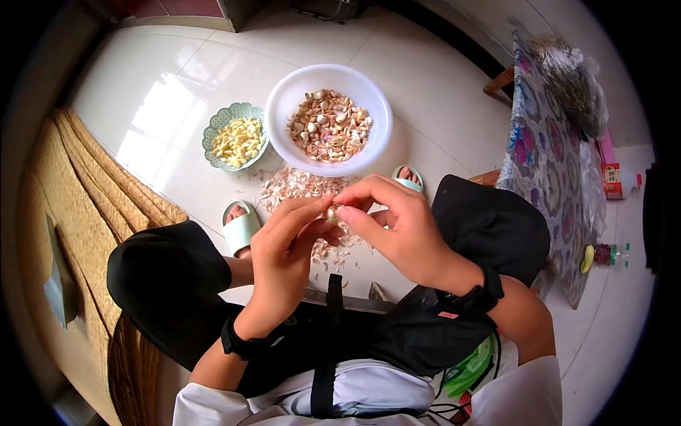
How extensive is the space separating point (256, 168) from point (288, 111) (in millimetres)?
194

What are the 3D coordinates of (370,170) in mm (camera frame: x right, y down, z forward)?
(124, -142, 620)

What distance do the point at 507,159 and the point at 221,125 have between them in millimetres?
722

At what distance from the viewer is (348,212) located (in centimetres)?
17.6

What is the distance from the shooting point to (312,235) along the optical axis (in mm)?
194

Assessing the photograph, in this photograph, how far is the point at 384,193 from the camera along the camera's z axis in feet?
0.535

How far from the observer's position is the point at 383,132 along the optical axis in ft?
1.803

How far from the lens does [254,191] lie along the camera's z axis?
605mm

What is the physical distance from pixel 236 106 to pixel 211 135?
0.115m

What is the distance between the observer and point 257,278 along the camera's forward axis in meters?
0.179

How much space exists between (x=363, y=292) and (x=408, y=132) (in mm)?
524

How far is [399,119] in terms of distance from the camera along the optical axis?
2.048 feet

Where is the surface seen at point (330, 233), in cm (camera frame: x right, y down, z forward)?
(0.2, 1.4, 20.6)

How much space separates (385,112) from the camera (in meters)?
0.536

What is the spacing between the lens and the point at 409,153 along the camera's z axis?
626 millimetres

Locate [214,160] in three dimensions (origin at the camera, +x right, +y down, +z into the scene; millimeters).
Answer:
(-333, -169, 556)
